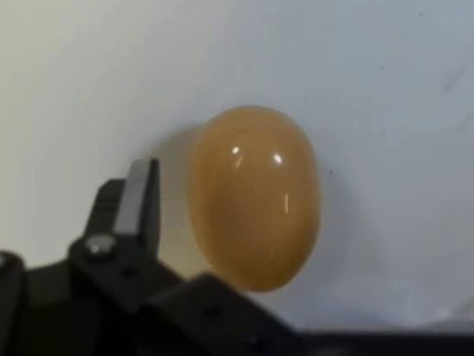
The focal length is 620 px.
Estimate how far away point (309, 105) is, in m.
0.23
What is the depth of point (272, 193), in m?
0.18
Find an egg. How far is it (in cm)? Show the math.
Position in the image: (252, 198)
Endpoints: (244, 106), (263, 292)
Span in pixels = sqrt((263 - 244)^2 + (292 - 106)^2) = 187 px
Real span ≈ 5.8 cm
Distance from the camera = focal length * real span / span in pixels = 620 * 5.8 / 187 = 19.2 cm
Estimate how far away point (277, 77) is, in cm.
22.7
